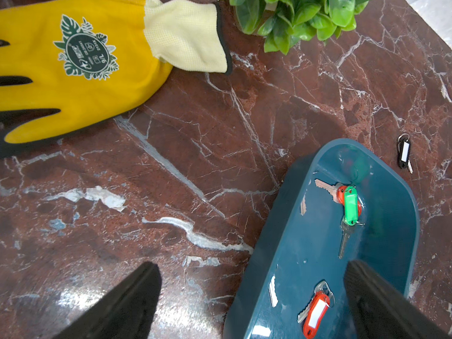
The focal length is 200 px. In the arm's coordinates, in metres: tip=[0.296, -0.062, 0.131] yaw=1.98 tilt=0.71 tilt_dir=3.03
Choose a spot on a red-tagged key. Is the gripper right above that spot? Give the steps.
Red-tagged key: pixel (315, 312)
Going straight down, the gripper lands at: (205, 225)
Error right in the picture ≈ 0.129 m
Error up in the picture ≈ -0.100 m
Picture right, in the arm's axes = (cos(yaw), sin(yaw)) = (cos(1.98), sin(1.98)) = (-0.398, 0.917)
Picture up, in the arm's axes = (-sin(yaw), cos(yaw)) = (-0.917, -0.398)
Move = error right * picture right + error up * picture up = 0.129 * (-0.398, 0.917) + (-0.100) * (-0.917, -0.398) = (0.040, 0.158) m
Target = tip + move = (0.296, -0.062) + (0.040, 0.158) = (0.336, 0.096) m
Length of the move = sqrt(0.040^2 + 0.158^2) = 0.163 m
Lined up (within 0.02 m)? 0.163 >= 0.02, so no
